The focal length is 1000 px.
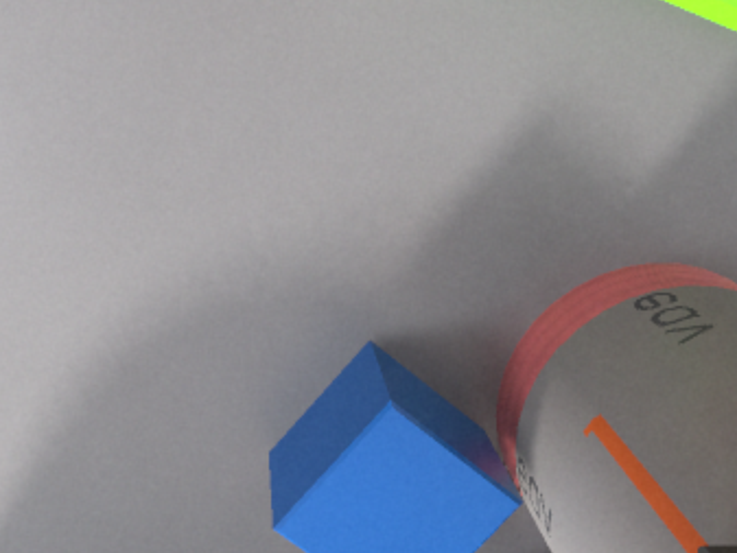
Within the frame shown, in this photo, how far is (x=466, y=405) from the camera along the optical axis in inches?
7.73

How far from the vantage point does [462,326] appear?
19.2 cm

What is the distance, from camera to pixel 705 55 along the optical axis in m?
0.183

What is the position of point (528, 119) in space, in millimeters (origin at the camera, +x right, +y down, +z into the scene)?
(28, -28, 182)

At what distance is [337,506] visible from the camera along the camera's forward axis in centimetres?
16.6

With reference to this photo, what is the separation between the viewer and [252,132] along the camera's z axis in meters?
0.177

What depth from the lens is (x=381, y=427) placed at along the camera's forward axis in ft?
0.533

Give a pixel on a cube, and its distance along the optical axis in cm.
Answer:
(388, 484), 16.6 cm

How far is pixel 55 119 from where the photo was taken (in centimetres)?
17.2

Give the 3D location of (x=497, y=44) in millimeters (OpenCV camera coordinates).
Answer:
(22, -40, 178)

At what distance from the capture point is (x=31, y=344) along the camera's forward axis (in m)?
0.182
